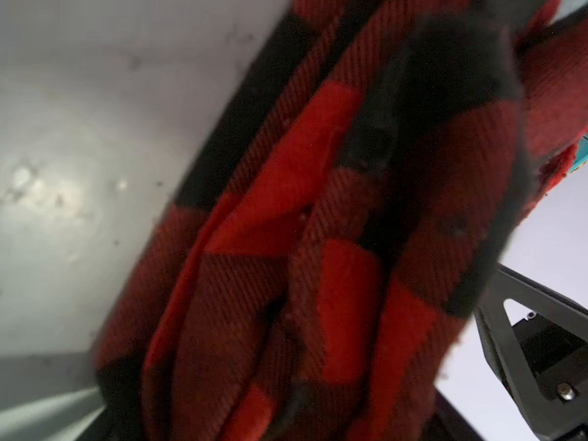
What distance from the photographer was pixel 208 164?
0.197ft

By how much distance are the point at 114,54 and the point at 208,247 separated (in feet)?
0.110

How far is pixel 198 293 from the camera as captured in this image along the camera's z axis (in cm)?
6.4

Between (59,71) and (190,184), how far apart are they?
0.028 metres

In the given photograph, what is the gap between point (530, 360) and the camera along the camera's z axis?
202mm

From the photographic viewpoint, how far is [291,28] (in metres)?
0.055

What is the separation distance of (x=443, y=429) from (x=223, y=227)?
6.0cm

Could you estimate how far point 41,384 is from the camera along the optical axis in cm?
6.4

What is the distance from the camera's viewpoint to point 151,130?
4.8 centimetres

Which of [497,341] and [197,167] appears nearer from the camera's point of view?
[197,167]

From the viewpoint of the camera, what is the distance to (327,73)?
0.187 ft

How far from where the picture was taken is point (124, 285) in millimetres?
65

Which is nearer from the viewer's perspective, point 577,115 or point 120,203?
point 120,203

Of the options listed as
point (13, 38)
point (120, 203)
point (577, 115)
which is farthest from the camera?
point (577, 115)

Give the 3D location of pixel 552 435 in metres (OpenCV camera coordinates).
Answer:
(0.134, 0.104, 0.185)

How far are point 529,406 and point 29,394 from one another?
226mm

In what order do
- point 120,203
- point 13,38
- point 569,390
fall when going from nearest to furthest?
1. point 13,38
2. point 120,203
3. point 569,390

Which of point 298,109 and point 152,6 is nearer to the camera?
point 152,6

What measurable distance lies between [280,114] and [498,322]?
0.650 ft

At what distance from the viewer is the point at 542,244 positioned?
71.0 cm

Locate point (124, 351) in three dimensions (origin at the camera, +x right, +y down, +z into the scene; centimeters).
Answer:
(-3.6, 2.5, 7.0)

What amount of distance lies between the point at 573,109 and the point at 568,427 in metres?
0.182

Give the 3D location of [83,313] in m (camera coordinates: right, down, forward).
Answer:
(-0.039, 0.016, 0.061)
